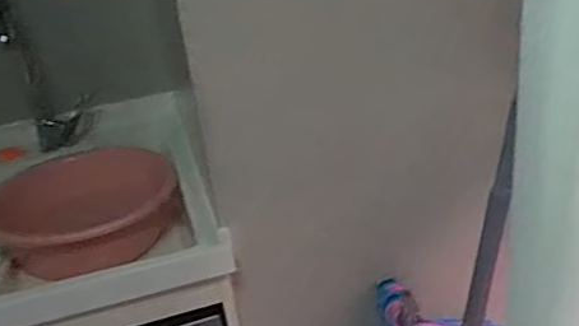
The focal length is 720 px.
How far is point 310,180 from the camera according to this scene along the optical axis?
1200 millimetres

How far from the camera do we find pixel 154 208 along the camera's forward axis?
131.6 centimetres

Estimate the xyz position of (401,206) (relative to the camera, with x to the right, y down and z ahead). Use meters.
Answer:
(0.198, 0.078, 1.273)

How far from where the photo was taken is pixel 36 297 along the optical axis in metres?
1.14

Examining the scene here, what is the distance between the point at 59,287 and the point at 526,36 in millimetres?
811

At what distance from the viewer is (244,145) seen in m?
1.15

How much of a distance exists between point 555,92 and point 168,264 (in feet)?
2.37

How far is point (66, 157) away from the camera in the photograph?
1.59 meters

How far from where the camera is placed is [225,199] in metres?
1.19

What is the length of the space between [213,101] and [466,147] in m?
0.46

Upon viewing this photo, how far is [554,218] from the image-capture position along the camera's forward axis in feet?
2.24

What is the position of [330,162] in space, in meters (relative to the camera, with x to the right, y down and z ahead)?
(0.069, -0.001, 1.198)

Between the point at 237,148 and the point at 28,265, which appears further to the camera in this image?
the point at 28,265

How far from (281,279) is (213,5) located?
490mm

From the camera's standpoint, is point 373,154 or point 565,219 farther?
point 373,154

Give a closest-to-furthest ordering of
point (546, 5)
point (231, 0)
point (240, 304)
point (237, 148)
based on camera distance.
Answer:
point (546, 5), point (231, 0), point (237, 148), point (240, 304)

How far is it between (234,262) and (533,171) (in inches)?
24.12

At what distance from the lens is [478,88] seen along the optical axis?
121.7cm

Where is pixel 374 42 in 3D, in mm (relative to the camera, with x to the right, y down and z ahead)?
(131, -186, 1112)

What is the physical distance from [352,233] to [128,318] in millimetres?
402

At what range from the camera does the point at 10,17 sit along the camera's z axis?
1.34m

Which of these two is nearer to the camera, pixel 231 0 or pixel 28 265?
pixel 231 0

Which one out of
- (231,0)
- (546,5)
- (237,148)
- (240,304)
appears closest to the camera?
(546,5)
